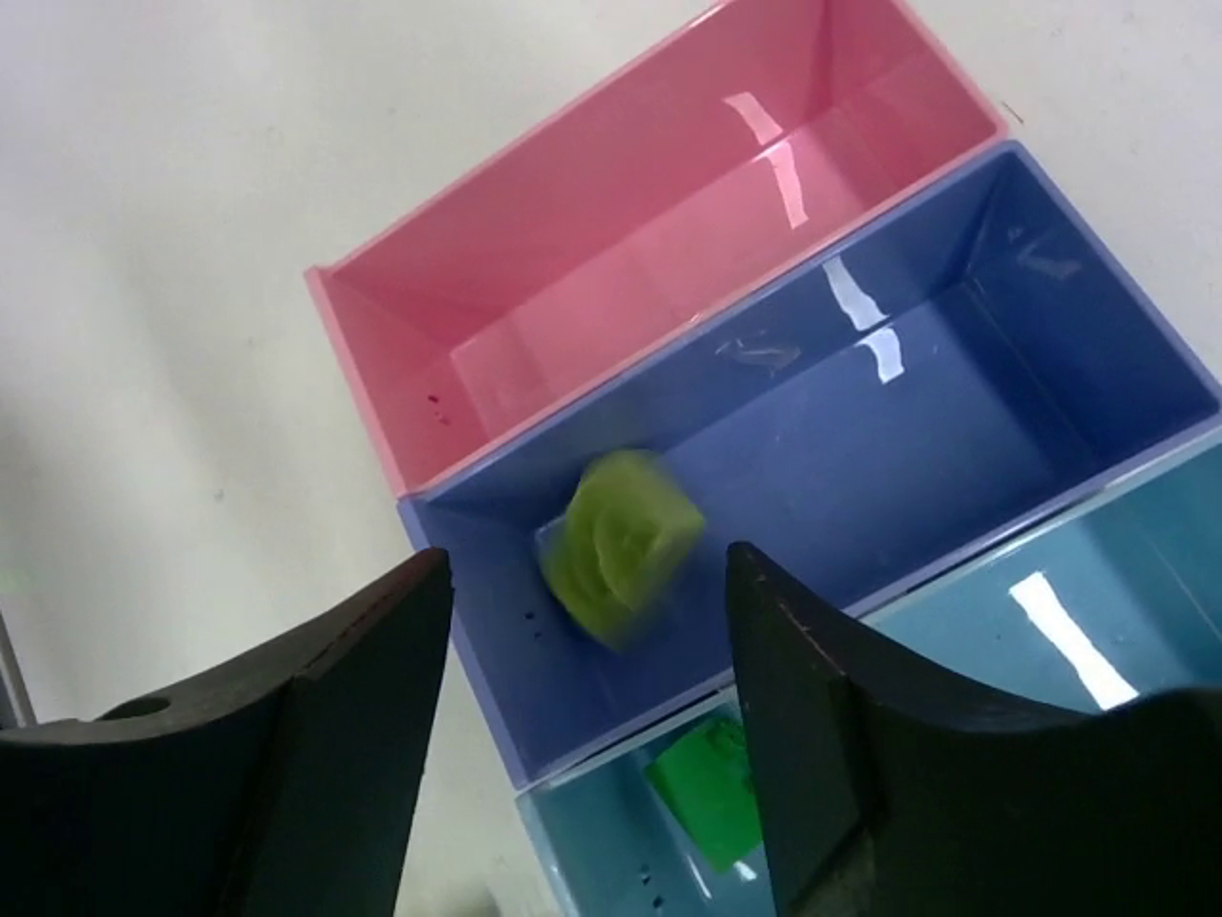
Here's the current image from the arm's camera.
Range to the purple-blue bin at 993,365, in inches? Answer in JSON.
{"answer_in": 8.7}
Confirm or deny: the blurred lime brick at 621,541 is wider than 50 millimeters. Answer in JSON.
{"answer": false}
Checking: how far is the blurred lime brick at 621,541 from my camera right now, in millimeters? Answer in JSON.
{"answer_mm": 207}
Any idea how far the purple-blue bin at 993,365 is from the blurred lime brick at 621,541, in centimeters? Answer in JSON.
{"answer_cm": 12.1}
